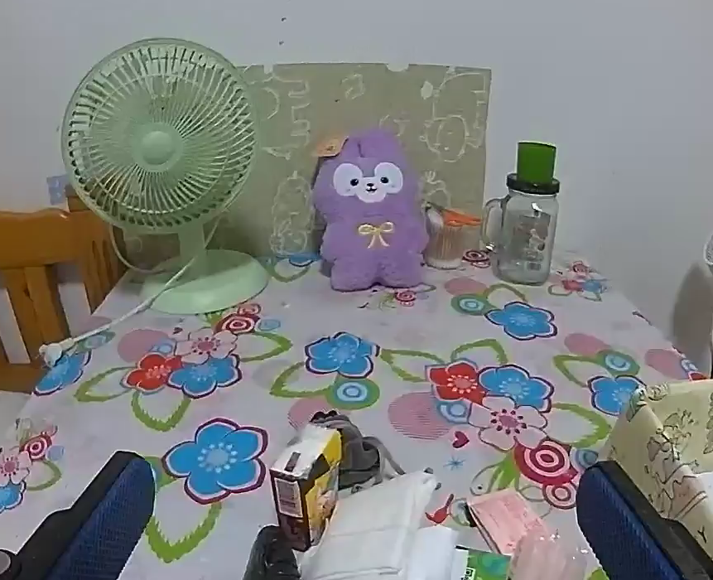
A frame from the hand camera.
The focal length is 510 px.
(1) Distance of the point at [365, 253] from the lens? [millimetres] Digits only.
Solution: 641
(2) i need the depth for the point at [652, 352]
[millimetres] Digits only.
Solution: 511
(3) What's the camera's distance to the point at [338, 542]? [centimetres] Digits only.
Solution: 26.6
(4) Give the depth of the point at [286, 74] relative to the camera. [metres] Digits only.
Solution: 0.675
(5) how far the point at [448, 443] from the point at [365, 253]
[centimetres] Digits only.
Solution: 30.6
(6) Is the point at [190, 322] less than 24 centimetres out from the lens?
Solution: no
